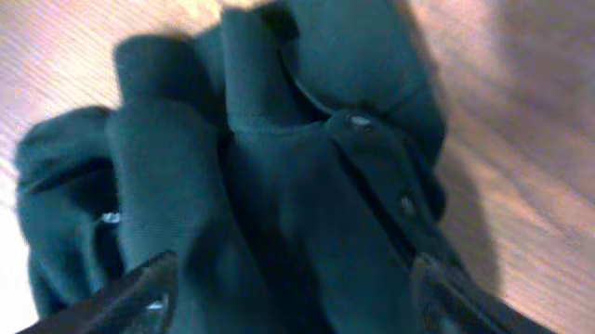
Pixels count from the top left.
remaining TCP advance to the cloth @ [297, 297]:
0.8 cm
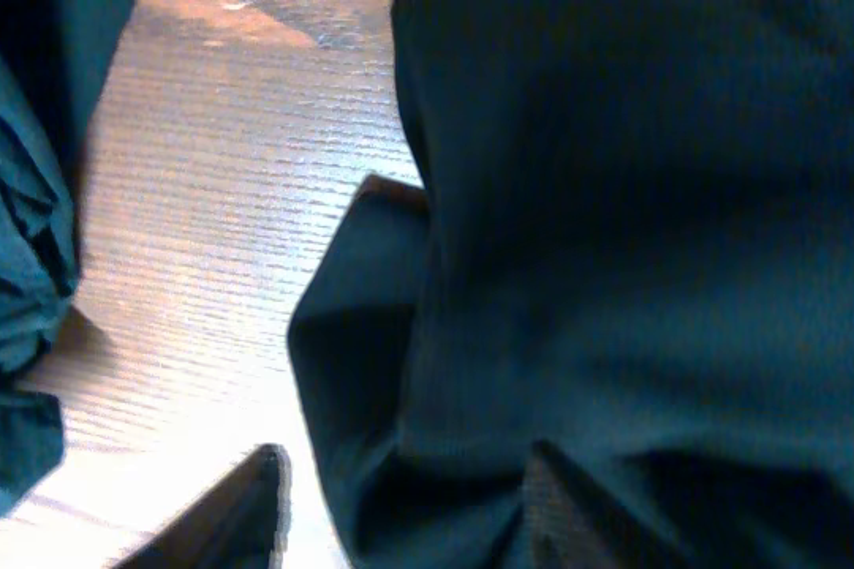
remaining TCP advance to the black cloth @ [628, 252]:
6.0 cm
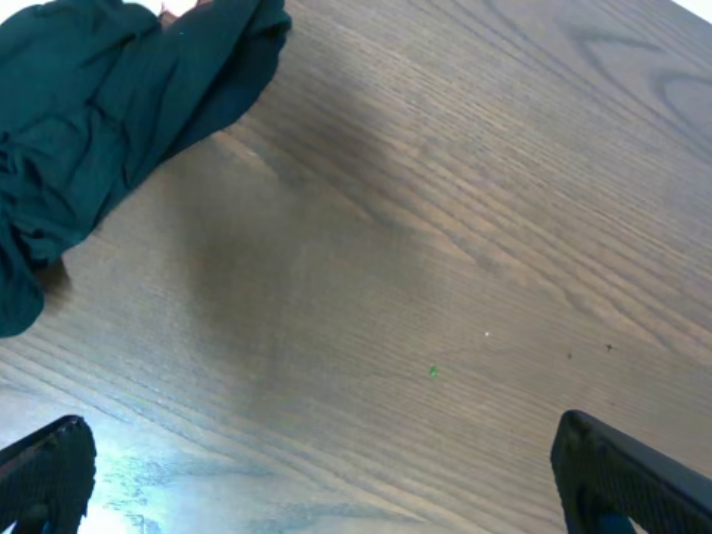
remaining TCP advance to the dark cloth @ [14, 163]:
17.5 cm
